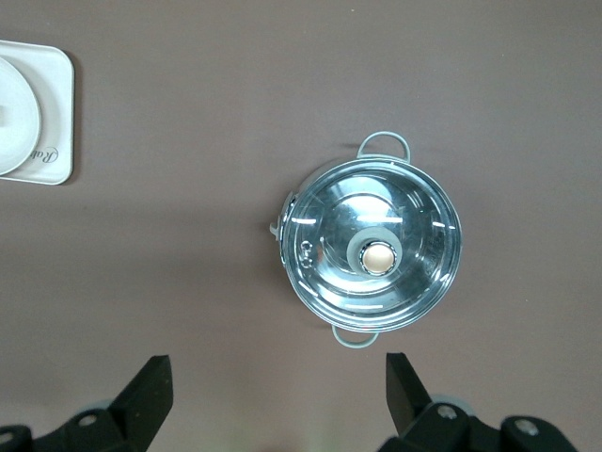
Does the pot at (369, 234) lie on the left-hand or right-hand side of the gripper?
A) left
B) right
B
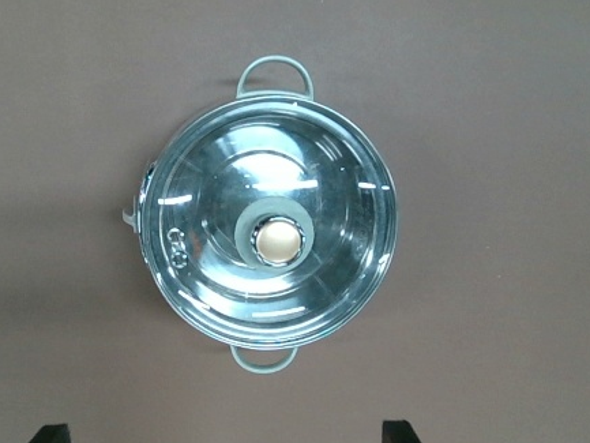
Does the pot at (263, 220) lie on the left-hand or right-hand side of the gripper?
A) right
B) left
A
